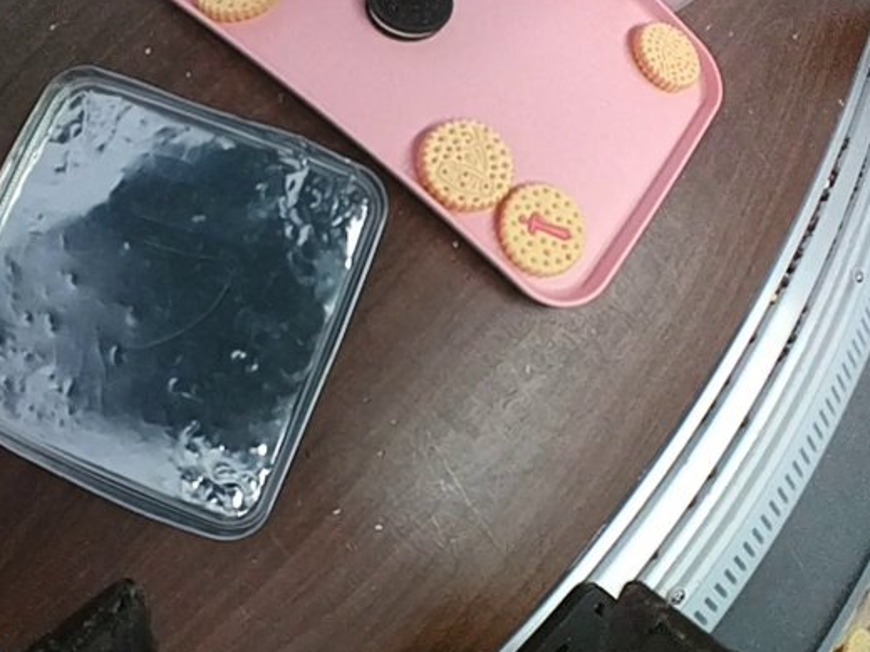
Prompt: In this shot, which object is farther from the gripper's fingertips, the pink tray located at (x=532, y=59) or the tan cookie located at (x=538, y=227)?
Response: pink tray

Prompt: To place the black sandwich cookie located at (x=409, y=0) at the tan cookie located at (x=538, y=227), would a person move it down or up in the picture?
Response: down

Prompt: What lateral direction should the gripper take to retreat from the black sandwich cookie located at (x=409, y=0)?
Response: left

